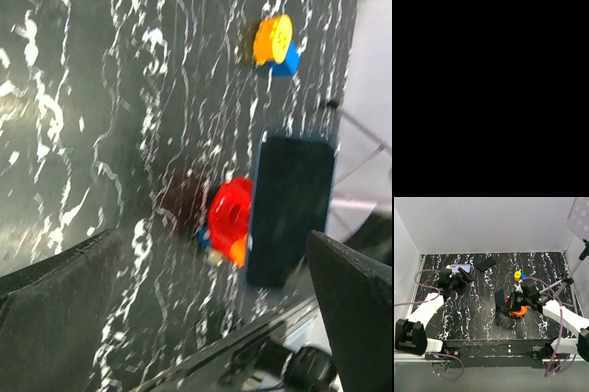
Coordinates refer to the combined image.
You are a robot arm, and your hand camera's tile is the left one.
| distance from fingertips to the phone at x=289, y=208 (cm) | 13.9 |
